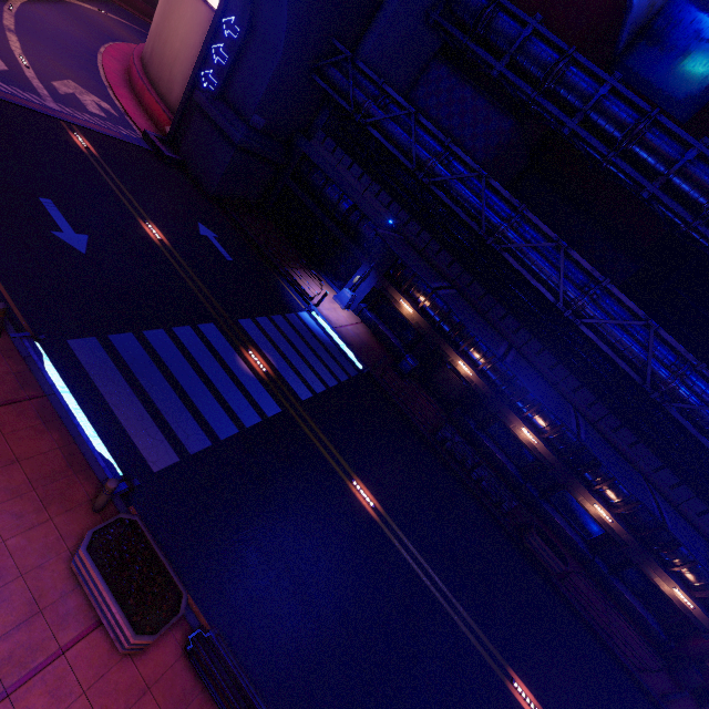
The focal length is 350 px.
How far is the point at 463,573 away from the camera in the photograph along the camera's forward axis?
1346 cm

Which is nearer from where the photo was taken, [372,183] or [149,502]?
[149,502]

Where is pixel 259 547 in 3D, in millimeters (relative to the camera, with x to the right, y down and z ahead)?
(-2482, 5065, 9289)

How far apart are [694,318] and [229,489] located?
4152 cm

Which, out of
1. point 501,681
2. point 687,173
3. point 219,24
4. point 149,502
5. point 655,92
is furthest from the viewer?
point 655,92

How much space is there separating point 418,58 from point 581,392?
70.6 feet

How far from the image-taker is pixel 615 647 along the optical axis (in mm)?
16125

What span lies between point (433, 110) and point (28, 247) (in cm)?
2209

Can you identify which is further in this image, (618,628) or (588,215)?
(588,215)

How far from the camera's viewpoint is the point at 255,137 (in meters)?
20.8

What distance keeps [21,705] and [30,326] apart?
8154 millimetres

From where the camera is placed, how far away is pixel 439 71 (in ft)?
70.5

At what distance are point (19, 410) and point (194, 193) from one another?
17.0 meters

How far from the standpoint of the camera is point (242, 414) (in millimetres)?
11914

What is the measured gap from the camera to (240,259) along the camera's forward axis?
1902 cm

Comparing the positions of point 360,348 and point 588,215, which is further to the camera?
point 588,215

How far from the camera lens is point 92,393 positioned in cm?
927

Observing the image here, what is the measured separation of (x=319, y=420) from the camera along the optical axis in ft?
46.6

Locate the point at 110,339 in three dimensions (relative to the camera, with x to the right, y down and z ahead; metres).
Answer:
(-7.37, -0.45, 10.70)

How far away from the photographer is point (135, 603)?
6277 millimetres

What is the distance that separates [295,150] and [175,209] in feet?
30.6

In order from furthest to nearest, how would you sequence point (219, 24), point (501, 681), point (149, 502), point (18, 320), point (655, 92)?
point (655, 92) > point (219, 24) > point (501, 681) > point (18, 320) > point (149, 502)

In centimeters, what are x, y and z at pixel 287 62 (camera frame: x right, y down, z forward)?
(-357, -1556, 1889)
